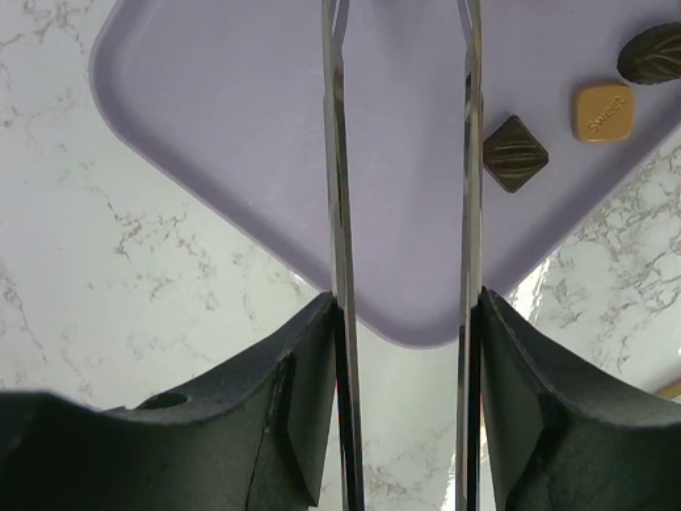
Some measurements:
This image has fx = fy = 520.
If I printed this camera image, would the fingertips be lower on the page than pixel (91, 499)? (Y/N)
N.

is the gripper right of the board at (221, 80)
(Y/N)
Y.

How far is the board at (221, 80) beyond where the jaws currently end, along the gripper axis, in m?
Around 0.129 m forward.

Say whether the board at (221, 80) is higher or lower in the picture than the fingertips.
The board at (221, 80) is higher in the picture.

